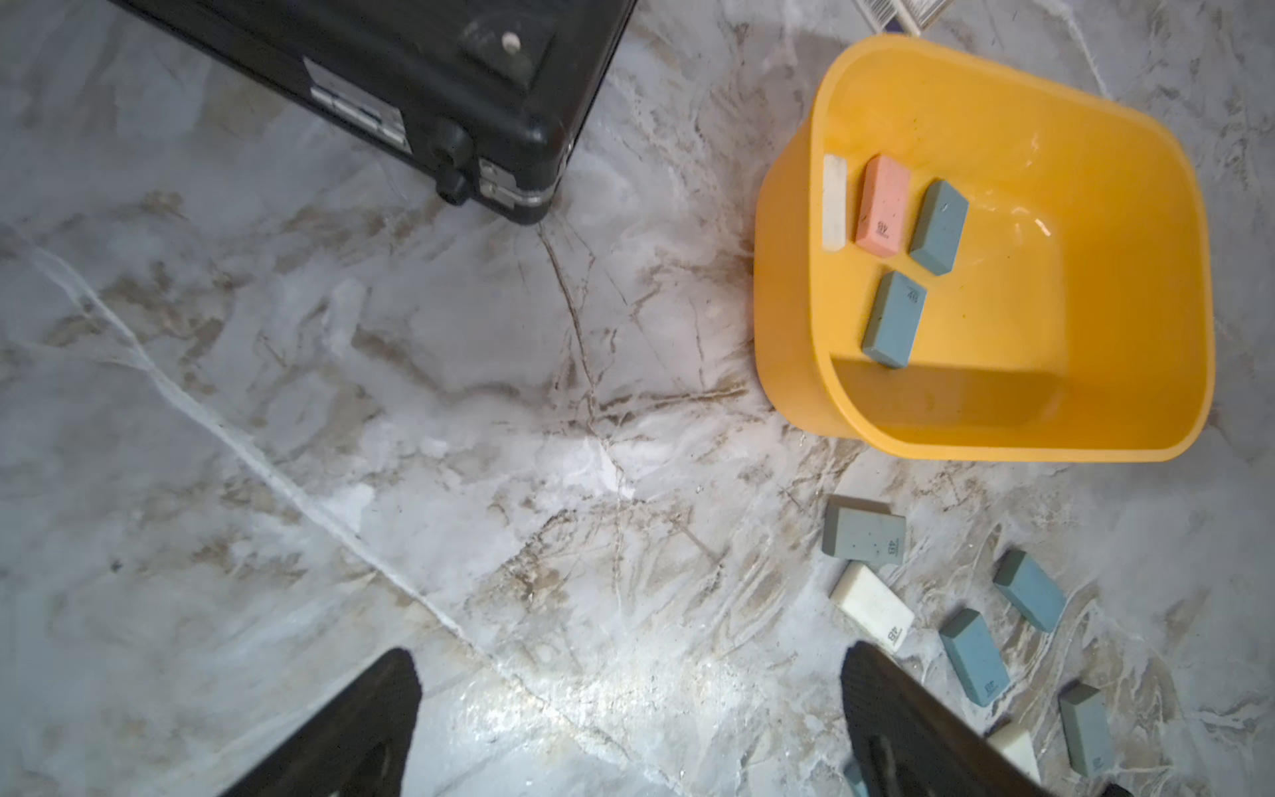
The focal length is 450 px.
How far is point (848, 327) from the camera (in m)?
0.245
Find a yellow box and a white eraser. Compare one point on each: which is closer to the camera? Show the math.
Yellow box: at (1060, 366), depth ≈ 28.0 cm
White eraser: at (865, 599), depth ≈ 23.3 cm
Comparison: 23.3 < 28.0
Answer: white eraser
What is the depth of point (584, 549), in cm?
20.6
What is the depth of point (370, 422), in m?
0.185
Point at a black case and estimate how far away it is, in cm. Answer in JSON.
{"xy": [467, 84], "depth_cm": 14.1}
